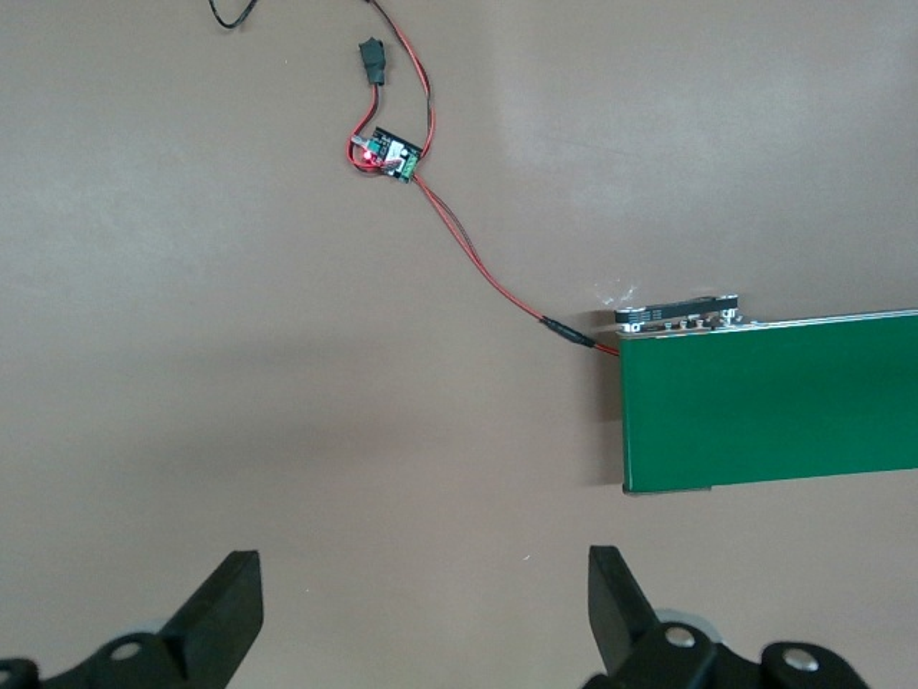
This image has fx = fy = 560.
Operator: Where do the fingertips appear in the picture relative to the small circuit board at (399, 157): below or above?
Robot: below
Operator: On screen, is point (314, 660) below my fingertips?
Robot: yes
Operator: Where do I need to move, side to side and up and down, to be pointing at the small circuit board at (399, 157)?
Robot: 5.1 cm left, 21.3 cm up
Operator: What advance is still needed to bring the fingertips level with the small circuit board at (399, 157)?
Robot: 38.2 cm
